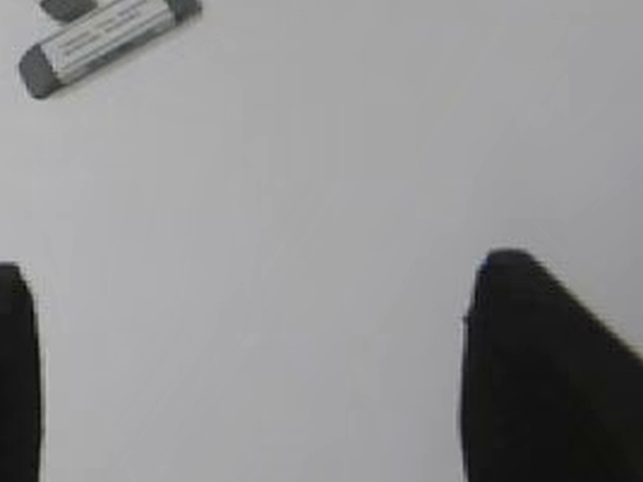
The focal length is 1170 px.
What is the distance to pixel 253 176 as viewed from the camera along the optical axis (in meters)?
0.388

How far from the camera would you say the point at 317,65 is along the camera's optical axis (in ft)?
1.296

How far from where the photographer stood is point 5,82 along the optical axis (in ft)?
1.291

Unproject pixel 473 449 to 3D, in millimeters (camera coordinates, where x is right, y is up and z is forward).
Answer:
(15, -20, 120)

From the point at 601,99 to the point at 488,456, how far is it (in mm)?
297

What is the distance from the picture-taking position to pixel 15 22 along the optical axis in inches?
15.64

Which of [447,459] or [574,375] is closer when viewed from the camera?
[574,375]

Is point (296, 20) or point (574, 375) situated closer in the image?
point (574, 375)

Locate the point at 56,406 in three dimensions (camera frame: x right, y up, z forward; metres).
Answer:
(-0.083, -0.052, 0.377)

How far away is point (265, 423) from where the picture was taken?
0.376m

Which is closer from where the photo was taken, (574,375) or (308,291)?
(574,375)

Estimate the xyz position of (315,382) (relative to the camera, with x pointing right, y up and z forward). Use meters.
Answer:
(-0.002, -0.044, 0.378)

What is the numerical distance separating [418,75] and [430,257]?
0.062 m

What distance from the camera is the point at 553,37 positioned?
397 mm

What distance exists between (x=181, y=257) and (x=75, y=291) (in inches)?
1.40

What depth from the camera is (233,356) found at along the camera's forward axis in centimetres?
37.9

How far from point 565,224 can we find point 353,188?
69 mm

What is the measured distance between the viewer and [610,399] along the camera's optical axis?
0.092m

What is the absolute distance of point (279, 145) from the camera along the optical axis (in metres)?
0.390

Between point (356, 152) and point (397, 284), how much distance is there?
0.045m

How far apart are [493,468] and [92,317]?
0.282m
